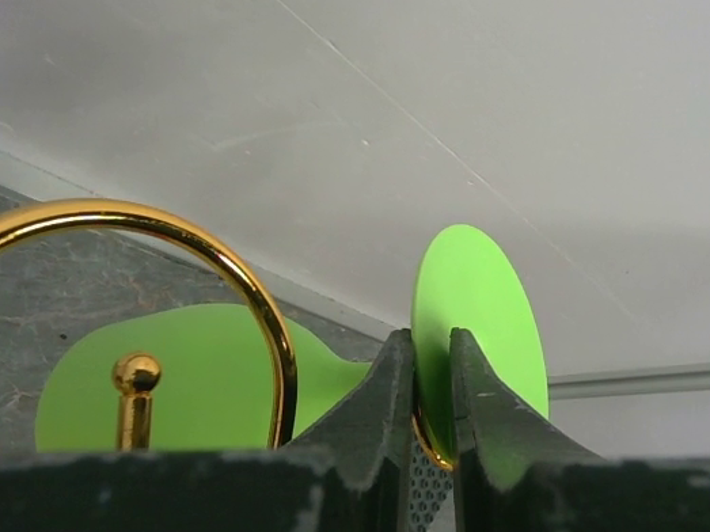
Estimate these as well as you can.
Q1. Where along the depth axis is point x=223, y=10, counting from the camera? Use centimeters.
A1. 28.1 centimeters

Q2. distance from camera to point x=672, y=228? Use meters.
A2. 0.400 meters

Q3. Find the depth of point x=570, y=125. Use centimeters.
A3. 31.5 centimeters

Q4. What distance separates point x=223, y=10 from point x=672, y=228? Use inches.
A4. 12.9 inches

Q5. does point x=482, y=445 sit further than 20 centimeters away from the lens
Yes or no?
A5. No

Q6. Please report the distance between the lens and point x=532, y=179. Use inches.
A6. 14.5 inches

